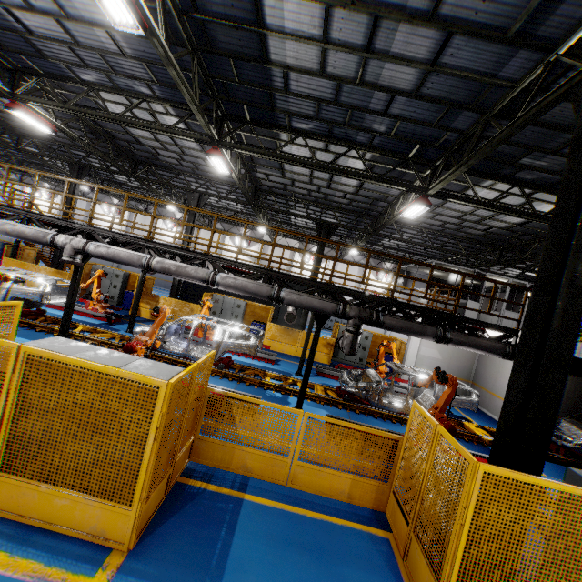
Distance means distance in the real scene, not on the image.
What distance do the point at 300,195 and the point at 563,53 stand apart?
42.0 ft

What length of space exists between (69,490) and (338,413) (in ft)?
25.6

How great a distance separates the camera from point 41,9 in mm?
7445

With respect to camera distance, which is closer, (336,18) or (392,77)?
(336,18)

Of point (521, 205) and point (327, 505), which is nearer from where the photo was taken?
point (327, 505)

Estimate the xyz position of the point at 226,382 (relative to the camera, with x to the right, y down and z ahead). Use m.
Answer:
(-2.26, 3.22, 10.26)

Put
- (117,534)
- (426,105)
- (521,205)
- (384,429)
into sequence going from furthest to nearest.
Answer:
(521,205) > (384,429) > (426,105) > (117,534)

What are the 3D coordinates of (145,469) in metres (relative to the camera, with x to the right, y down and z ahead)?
(-1.86, 2.30, 3.74)

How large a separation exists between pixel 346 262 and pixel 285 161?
13.8ft

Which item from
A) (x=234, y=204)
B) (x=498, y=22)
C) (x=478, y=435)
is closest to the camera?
(x=498, y=22)

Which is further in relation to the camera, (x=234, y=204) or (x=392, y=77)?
(x=234, y=204)

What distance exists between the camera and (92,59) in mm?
9016

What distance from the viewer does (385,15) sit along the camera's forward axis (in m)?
5.38

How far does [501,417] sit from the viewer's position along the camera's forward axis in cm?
421

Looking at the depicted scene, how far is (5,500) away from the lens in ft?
12.6

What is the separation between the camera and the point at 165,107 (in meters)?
10.8

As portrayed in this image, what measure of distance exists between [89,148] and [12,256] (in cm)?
917

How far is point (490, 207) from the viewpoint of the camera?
9922mm

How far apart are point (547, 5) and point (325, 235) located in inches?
514

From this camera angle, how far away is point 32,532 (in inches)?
146

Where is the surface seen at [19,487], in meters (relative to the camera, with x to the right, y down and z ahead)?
(-3.57, 2.59, 3.82)

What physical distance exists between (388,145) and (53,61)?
1134cm

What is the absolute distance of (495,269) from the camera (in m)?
23.9
